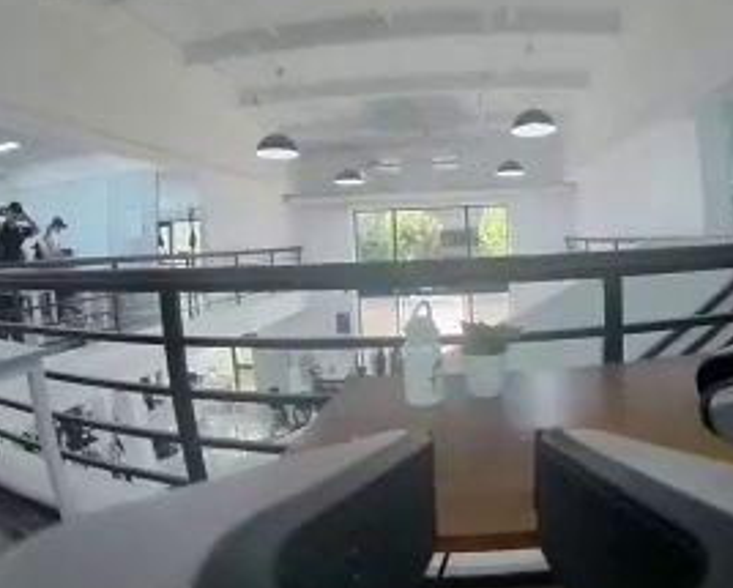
Prompt: Which would the camera see as farther away: pixel [690, 1] or pixel [575, 477]?
Response: Pixel [690, 1]

Prompt: For this image, determine the depth of pixel [146, 69].
Response: Approximately 4.27 m

Prompt: distance from camera to pixel [460, 168]?
Response: Approximately 6.04 m

Prompt: Nearer to camera: pixel [581, 17], or pixel [704, 17]?
Response: Pixel [704, 17]

Prompt: distance from pixel [597, 61] to pixel [575, 477]?
Response: Approximately 5.67 m

Prompt: Quick one: depth of pixel [597, 61]?
Response: Approximately 4.07 m

